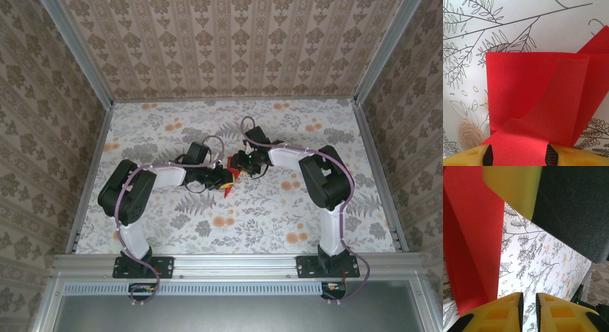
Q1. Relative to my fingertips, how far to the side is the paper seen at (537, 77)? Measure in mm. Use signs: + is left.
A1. -9

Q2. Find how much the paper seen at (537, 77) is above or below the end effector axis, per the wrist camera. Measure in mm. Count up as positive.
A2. +44

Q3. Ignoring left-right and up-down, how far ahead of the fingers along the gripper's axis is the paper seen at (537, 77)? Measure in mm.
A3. 9

